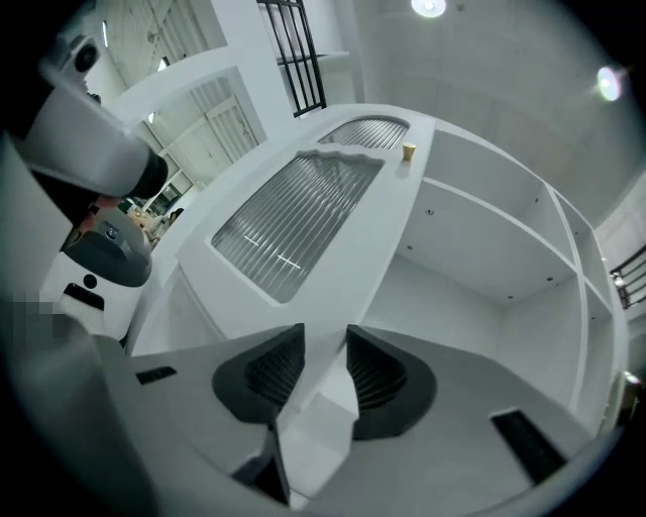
Of the spot at pixel (212, 284) and the cabinet door near (291, 216), the one in front from the camera's view is the spot at pixel (212, 284).
The small knob near (409, 152) sits 18.3 cm from the camera.
The distance from the spot at pixel (291, 219) to the small knob near (409, 152) is 19.7 cm.
Seen from the camera, the spot at pixel (370, 292) lies at a depth of 12.4 cm.
Along the camera's viewing axis, the spot at pixel (291, 219) is 19.4 cm out.
Of the spot at pixel (223, 156) and the spot at pixel (423, 128), the more distant from the viewpoint is the spot at pixel (223, 156).
From where the picture was taken, the spot at pixel (219, 253) is about 18.1 cm away.
